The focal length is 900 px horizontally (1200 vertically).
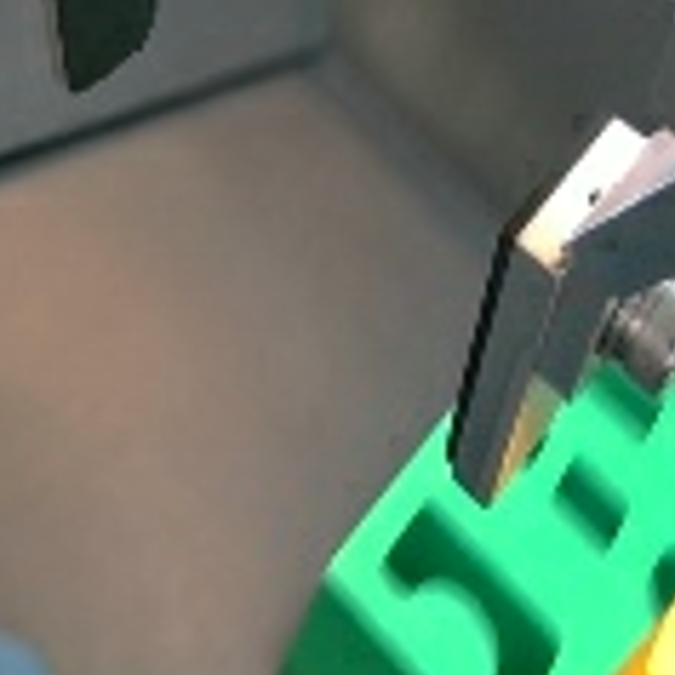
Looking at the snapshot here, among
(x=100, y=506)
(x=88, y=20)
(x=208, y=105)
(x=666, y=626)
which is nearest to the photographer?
(x=88, y=20)

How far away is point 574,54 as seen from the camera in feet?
1.813

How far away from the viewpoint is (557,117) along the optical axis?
1.841ft

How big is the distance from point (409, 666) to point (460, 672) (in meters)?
0.018

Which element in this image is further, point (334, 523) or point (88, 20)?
point (334, 523)

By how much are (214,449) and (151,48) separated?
206mm

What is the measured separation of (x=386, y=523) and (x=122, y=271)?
171 mm

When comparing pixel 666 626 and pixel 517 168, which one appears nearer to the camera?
pixel 666 626

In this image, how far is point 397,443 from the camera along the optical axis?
434 mm

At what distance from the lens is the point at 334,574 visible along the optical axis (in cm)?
30.7

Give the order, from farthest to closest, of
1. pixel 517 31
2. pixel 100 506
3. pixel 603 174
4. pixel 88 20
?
pixel 517 31, pixel 100 506, pixel 88 20, pixel 603 174

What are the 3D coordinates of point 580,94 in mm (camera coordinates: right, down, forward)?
(143, -108, 553)

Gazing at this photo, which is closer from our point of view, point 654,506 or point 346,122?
point 654,506

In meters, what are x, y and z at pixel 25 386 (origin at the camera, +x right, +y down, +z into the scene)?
(-0.130, 0.015, 0.361)

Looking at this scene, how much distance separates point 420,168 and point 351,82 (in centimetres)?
7.2

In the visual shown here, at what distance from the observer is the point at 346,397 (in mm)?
438

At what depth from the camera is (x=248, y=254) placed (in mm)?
470

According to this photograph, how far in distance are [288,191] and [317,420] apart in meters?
0.133

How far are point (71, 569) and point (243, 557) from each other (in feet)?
0.230

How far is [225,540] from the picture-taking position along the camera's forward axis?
35.9 centimetres

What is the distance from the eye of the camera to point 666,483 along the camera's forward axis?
1.354 ft

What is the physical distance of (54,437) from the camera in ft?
1.156

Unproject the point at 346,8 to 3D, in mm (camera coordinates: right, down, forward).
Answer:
(5, -168, 622)
